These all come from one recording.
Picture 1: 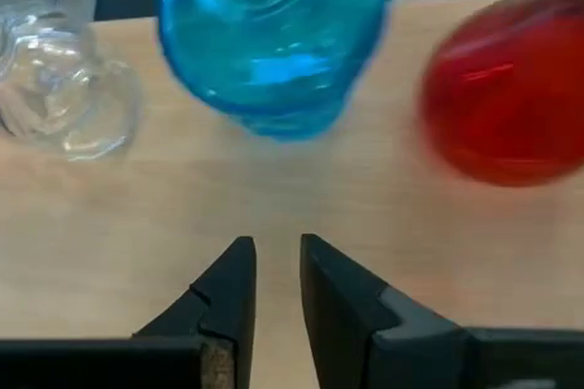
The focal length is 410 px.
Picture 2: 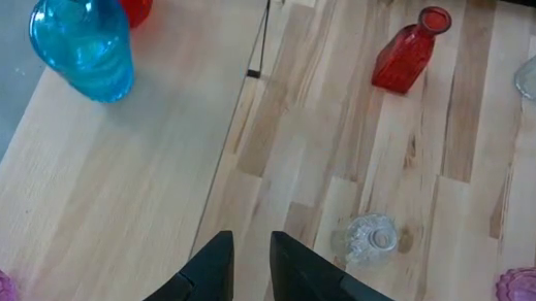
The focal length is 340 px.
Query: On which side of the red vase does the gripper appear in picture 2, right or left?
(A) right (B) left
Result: B
